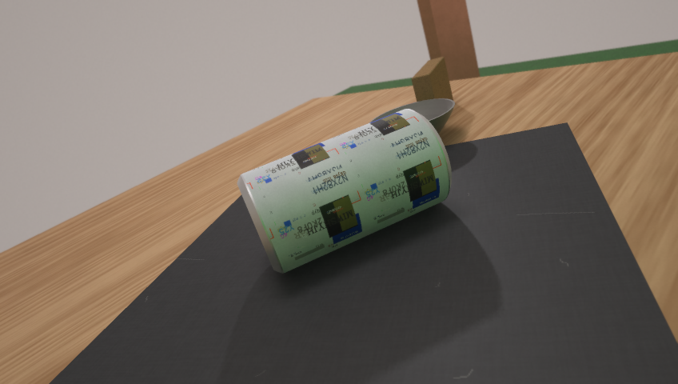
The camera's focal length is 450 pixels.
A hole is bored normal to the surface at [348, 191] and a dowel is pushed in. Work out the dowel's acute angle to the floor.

~17°.

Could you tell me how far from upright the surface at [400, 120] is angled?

~73°.

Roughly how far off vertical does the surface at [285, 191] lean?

~42°.

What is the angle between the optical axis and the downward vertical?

~69°.

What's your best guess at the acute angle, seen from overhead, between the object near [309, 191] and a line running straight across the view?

~19°.

